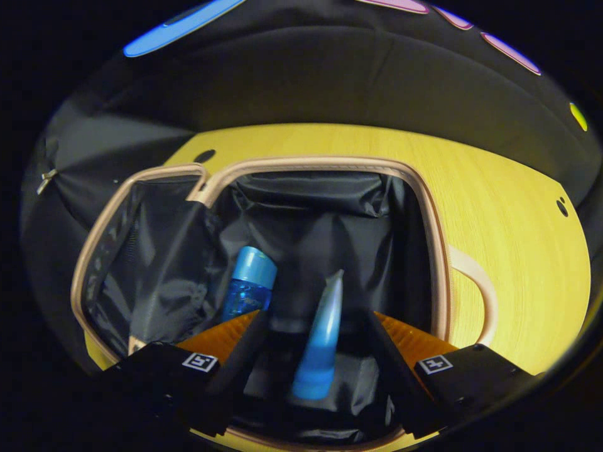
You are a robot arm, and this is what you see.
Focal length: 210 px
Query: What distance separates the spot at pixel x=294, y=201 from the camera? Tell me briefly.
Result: About 22.4cm from the camera.
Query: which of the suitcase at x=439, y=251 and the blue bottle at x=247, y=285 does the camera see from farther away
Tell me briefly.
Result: The blue bottle lies farther out.
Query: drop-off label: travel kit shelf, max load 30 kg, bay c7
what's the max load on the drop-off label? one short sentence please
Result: the max load is 30 kg.
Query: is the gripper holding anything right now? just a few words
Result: no, nothing
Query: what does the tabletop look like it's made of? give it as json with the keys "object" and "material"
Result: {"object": "tabletop", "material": "wood or wood-look laminate"}
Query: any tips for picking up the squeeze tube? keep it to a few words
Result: grip gently, don't squeeze hard
